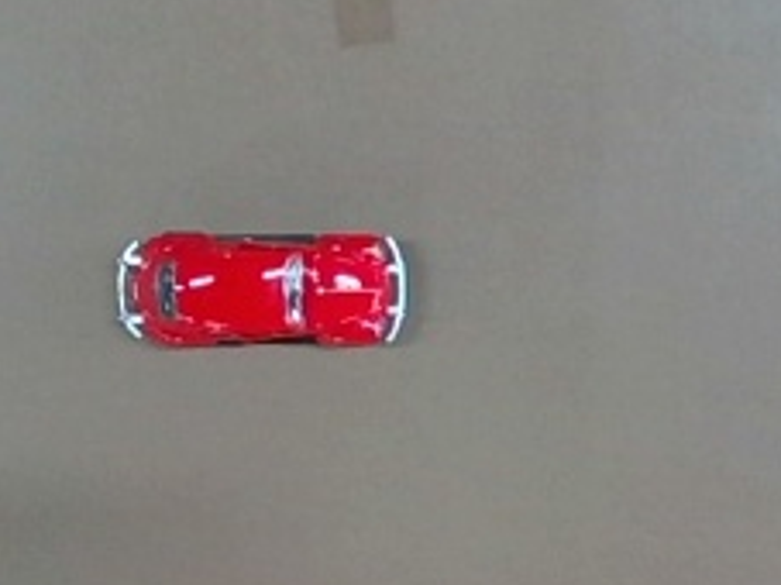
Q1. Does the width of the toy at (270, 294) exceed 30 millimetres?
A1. Yes

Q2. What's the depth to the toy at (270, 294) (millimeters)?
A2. Approx. 534 millimetres

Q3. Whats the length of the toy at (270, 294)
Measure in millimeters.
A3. Approx. 119 millimetres

